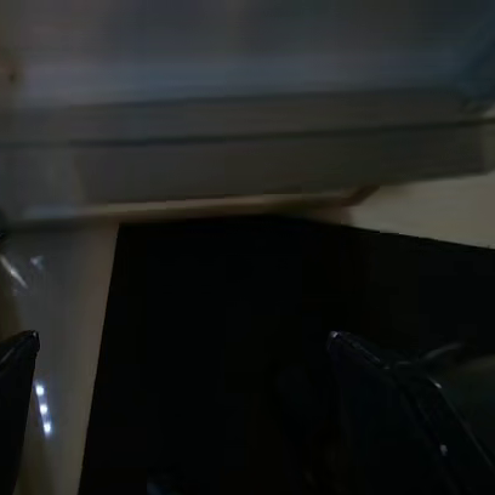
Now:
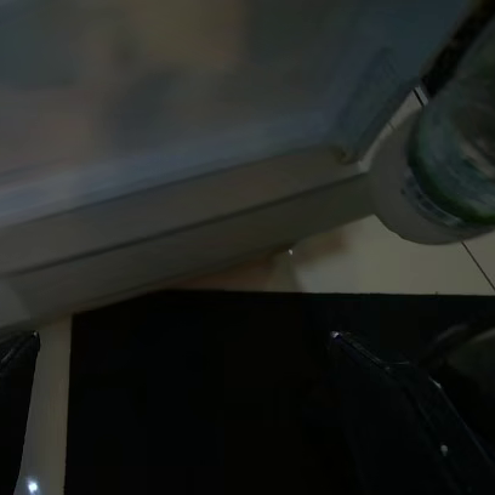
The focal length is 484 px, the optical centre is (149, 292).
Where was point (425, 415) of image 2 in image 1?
on the gripper
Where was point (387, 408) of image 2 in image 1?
on the gripper
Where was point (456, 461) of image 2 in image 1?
on the gripper
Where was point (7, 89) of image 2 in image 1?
out of view
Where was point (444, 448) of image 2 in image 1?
on the gripper
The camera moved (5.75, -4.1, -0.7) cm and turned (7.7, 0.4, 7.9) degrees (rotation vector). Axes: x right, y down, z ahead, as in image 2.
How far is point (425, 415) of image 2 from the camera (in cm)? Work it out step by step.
Same point in image 1: it moves with the camera, so can't triangulate
Depth by eye ~ 7.5 cm
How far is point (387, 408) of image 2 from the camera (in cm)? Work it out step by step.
Same point in image 1: it moves with the camera, so can't triangulate
Depth by eye ~ 8.3 cm
